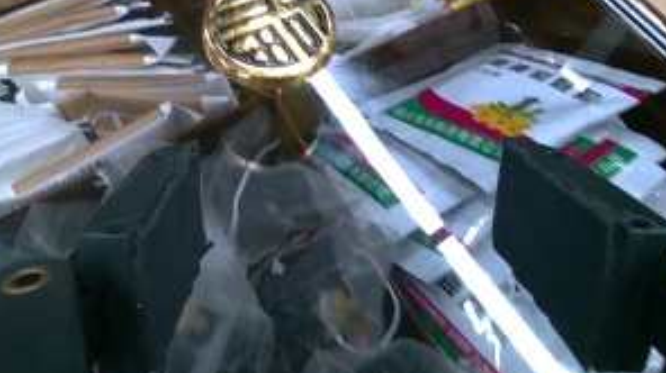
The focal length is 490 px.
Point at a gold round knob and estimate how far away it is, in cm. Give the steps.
Location: (271, 19)
Endpoints: (203, 33), (334, 33)
Size in the image = 334 - 203 = 131 px
True size: about 3.2 cm
Depth = focal length * true size / size in the image = 490 * 3.2 / 131 = 12.0 cm
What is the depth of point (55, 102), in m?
0.14
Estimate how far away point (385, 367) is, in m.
0.11
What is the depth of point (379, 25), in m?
0.17
